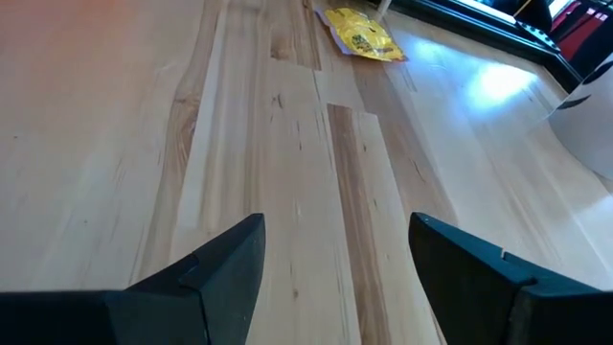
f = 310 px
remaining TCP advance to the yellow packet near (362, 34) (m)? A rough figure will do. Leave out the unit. 0.24
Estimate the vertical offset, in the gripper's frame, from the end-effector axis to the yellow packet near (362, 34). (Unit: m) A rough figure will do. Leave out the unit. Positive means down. -0.08
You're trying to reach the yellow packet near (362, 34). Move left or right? right
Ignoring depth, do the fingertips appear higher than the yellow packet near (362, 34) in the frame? no
